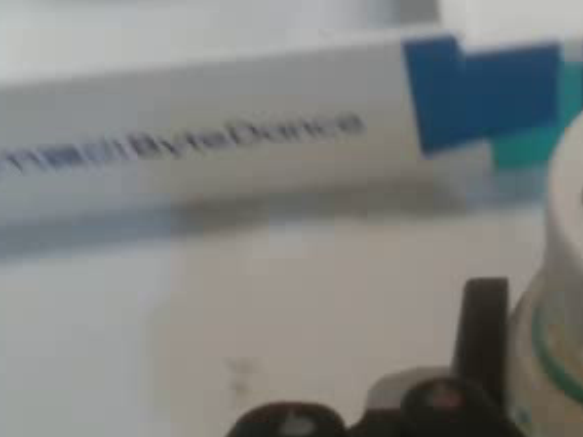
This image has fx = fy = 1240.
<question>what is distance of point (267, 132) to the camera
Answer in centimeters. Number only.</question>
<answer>41</answer>
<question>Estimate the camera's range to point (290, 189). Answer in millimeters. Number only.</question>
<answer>436</answer>
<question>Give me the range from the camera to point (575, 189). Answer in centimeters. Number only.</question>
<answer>15</answer>
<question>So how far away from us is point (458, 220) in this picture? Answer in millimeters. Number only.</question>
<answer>419</answer>
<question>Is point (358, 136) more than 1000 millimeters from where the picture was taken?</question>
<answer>nope</answer>
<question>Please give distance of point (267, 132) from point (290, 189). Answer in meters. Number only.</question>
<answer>0.03</answer>
